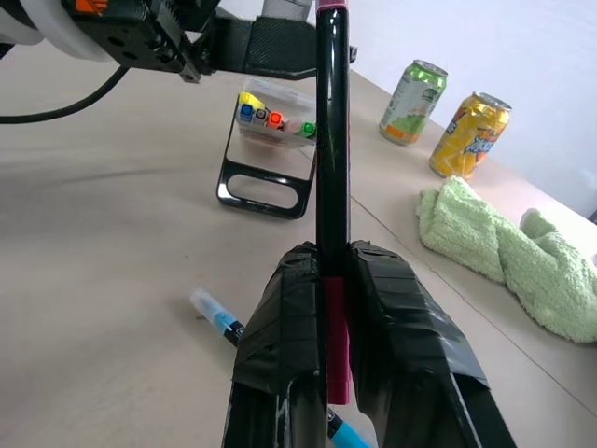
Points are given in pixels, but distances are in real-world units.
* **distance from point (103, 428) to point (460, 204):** 337 mm.
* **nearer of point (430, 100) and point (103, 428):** Point (103, 428).
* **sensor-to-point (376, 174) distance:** 438 mm.
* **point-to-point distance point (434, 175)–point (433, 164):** 18 mm.
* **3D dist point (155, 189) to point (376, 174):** 255 mm.
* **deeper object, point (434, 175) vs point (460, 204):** Point (434, 175).
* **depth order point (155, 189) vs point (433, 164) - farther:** Point (433, 164).
